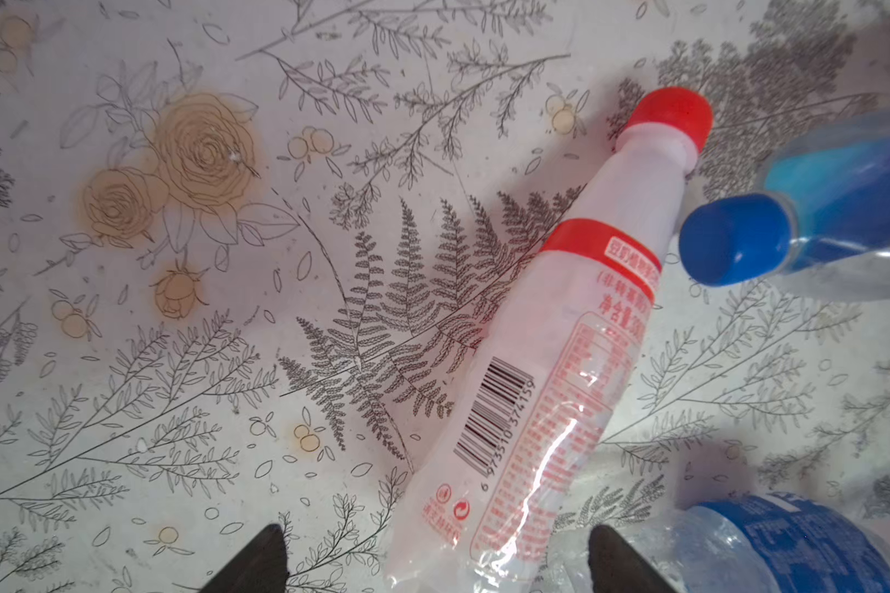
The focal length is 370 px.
<question>Which sideways nudge to the red-capped bottle located at column 546, row 352 is the risky one with the Fiji bottle located at column 872, row 217 nearby, right or left from the camera's view?
(A) left
(B) right</question>
<answer>B</answer>
<question>With x increasing to the right across the image, is the x-coordinate of the red-capped bottle located at column 546, row 352 less than that of the Fiji bottle located at column 872, row 217?
(A) no
(B) yes</question>
<answer>B</answer>
<question>Sliding the cloth located at column 156, row 388 straight sideways out of the frame, which way is the shorter trip, left or right?
(A) right
(B) left</question>
<answer>B</answer>
<question>If the blue-labelled bottle located at column 809, row 571 were pushed a little toward the right edge of the frame, would it get farther from the centre?
(A) no
(B) yes</question>
<answer>B</answer>
